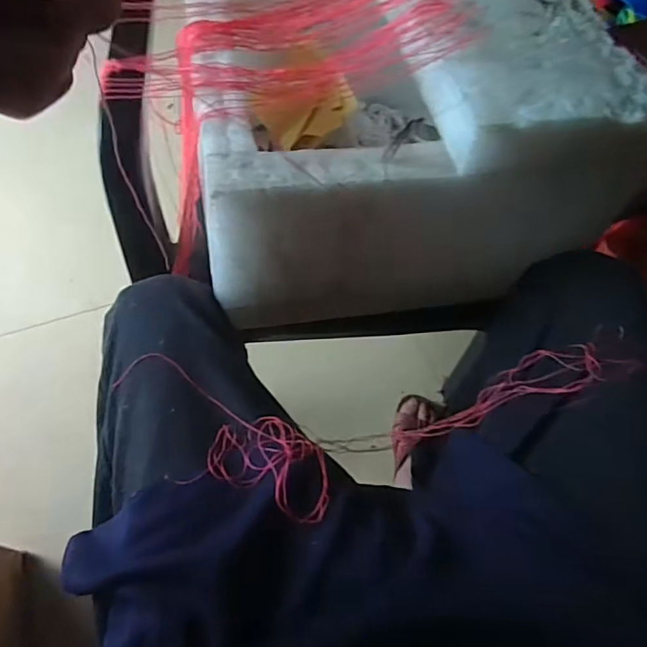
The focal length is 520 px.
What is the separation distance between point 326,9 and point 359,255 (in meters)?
0.210

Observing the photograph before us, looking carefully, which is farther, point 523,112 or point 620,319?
point 620,319

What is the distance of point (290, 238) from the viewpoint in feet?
1.283

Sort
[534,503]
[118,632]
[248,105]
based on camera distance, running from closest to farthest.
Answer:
[118,632] < [534,503] < [248,105]

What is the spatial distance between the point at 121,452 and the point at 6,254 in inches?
23.56

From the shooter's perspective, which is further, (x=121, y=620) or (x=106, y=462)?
(x=106, y=462)

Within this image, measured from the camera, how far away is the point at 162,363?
1.201ft

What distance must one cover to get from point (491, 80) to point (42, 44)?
293mm

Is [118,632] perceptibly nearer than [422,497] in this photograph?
Yes

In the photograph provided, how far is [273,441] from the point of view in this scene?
0.342m

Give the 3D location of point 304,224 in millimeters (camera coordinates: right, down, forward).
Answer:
(-15, -74, 381)

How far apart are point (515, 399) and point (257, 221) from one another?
0.764ft

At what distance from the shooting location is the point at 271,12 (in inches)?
17.01

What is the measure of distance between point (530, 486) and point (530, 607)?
0.293 ft

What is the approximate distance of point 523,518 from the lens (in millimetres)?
323

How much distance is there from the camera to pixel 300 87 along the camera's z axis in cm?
38.4

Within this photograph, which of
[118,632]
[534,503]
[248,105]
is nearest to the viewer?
[118,632]

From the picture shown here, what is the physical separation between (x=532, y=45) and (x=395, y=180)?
13.9cm

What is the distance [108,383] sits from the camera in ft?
1.217

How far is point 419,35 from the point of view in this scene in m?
0.371

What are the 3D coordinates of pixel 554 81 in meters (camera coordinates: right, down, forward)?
(0.155, -0.164, 0.354)

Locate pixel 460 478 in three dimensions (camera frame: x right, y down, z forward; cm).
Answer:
(9.1, 10.4, 37.2)

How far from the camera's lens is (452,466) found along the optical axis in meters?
0.385
